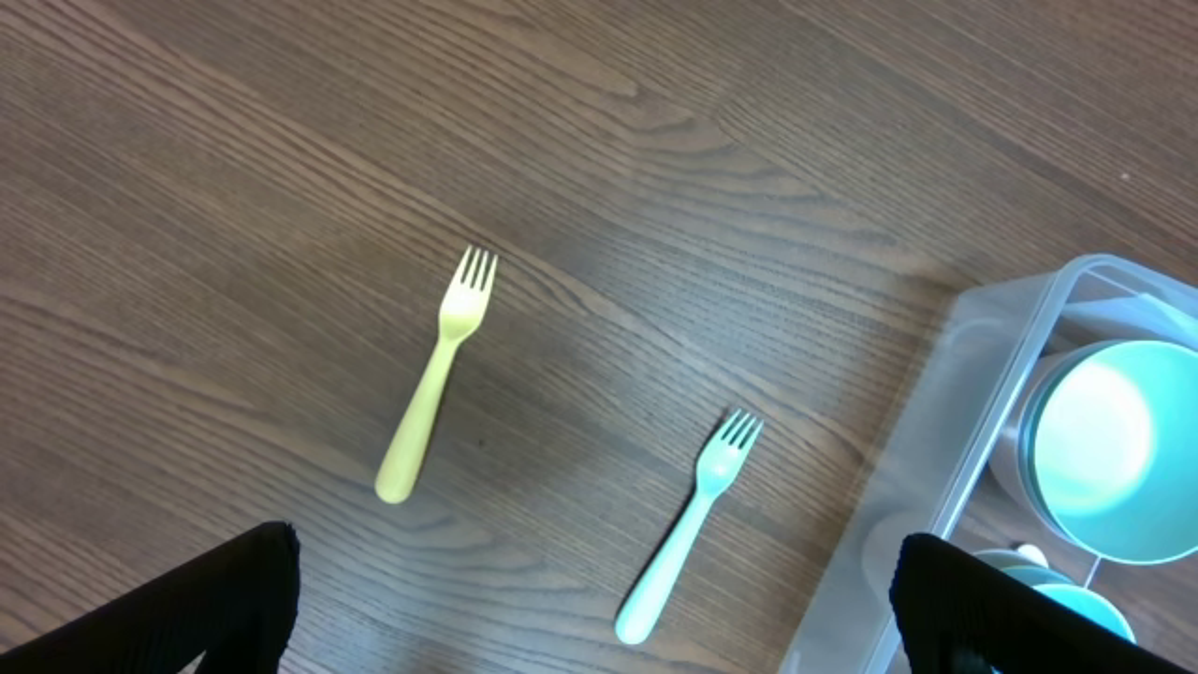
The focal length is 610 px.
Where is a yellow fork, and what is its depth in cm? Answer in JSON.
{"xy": [463, 306], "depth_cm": 36.2}
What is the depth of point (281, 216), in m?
0.361
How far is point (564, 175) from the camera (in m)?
0.369
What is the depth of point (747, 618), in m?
0.380
